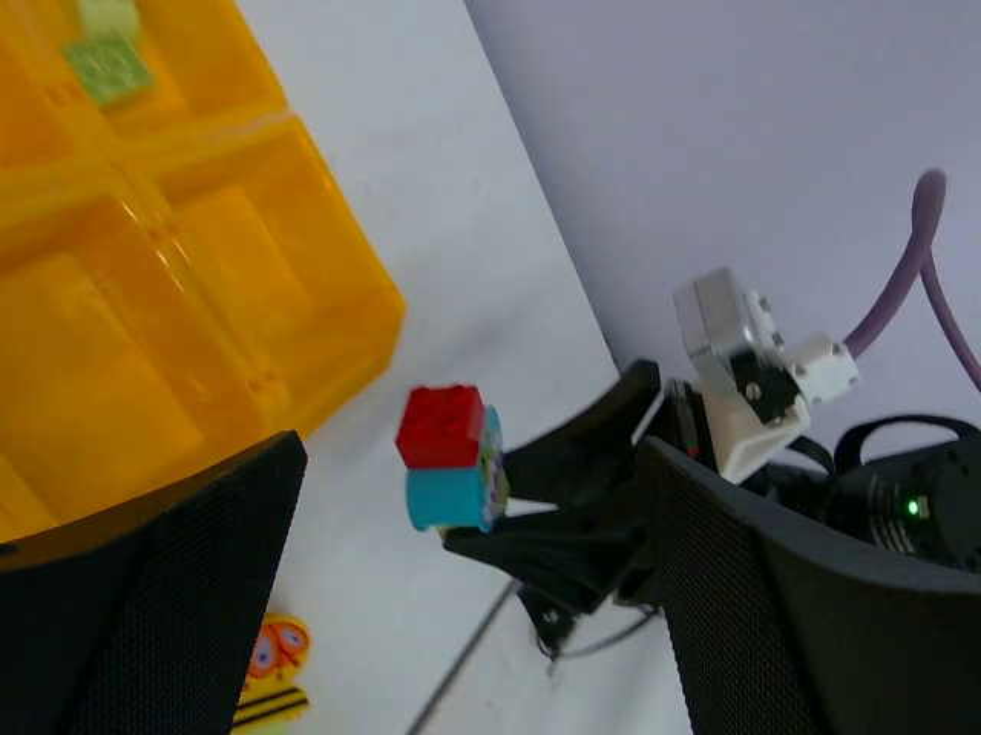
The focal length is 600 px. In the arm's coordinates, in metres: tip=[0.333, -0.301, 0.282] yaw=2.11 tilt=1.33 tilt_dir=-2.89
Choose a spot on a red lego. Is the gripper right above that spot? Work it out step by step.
Red lego: at (440, 427)
Going straight down, the gripper lands at: (101, 502)
Offset right in the image ≈ 0.063 m
Offset up in the image ≈ 0.025 m
Image right, in the arm's axes = (cos(yaw), sin(yaw)) = (cos(2.11), sin(2.11)) = (-0.513, 0.858)
Image up, in the arm's axes = (-sin(yaw), cos(yaw)) = (-0.858, -0.513)
Move = offset right × image right + offset up × image up = 0.063 × (-0.513, 0.858) + 0.025 × (-0.858, -0.513) = (-0.054, 0.041) m
Target = tip + move = (0.333, -0.301) + (-0.054, 0.041) = (0.279, -0.260) m
Distance to move = √((-0.054)² + 0.041²) = 0.068 m
Lined up (within 0.02 m)? 0.068 ≥ 0.02, so no
